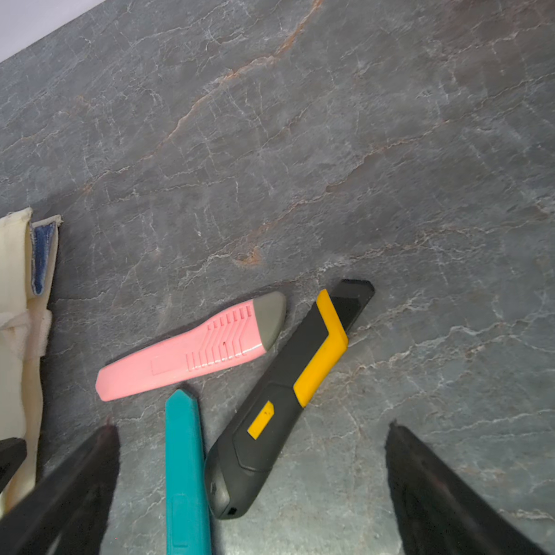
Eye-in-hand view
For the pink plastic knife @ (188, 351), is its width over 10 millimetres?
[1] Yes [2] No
1
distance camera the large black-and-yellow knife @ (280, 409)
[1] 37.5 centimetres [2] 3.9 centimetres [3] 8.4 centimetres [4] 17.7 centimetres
4
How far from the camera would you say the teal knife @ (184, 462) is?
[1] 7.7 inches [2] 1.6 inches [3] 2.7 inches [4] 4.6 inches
1
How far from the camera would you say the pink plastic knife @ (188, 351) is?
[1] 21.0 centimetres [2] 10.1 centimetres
1
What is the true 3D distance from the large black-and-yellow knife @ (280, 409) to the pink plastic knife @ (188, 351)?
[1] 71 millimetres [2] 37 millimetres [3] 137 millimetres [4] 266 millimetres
1
